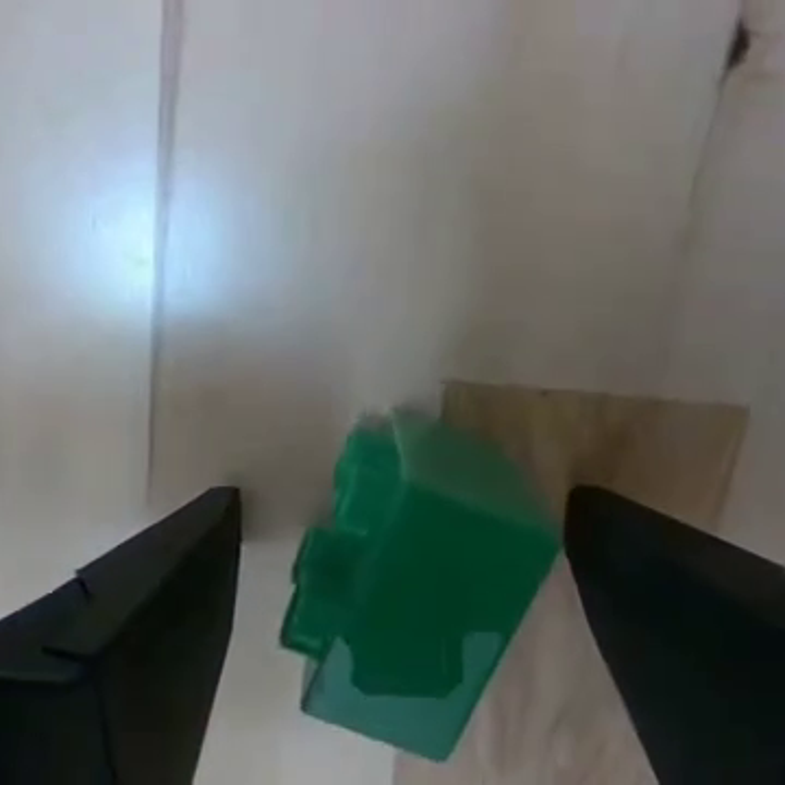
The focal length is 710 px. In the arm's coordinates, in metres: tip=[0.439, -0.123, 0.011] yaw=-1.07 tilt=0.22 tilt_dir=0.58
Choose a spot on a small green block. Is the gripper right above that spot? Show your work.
Small green block: pixel (417, 578)
Going straight down, the gripper lands at: (403, 522)
Error right in the picture ~ 0.000 m
Error up in the picture ~ 0.000 m
Picture right, in the arm's axes = (cos(yaw), sin(yaw)) = (cos(-1.07), sin(-1.07)) = (0.480, -0.877)
Picture up, in the arm's axes = (-sin(yaw), cos(yaw)) = (0.877, 0.480)
Move = error right * picture right + error up * picture up = 0.000 * (0.480, -0.877) + 0.000 * (0.877, 0.480) = (0.000, 0.000) m
Target = tip + move = (0.439, -0.123) + (0.000, 0.000) = (0.439, -0.123) m
Length of the move = sqrt(0.000**2 + 0.000**2) = 0.000 m
Lined up (within 0.02 m)? 0.000 < 0.02, so yes
